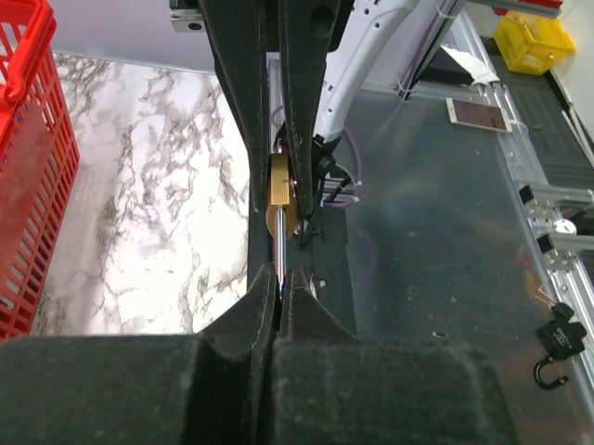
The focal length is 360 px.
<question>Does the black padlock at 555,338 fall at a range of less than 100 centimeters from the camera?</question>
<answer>Yep.</answer>
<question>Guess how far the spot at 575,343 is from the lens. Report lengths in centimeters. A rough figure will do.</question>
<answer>Approx. 57 centimeters.</answer>
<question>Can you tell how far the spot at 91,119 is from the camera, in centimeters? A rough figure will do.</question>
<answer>Approx. 61 centimeters.</answer>
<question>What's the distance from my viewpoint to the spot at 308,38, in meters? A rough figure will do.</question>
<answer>Approx. 0.12 meters.</answer>
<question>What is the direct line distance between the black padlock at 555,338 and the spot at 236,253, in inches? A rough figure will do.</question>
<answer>Approx. 21 inches.</answer>
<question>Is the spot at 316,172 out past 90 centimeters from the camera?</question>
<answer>Nope.</answer>
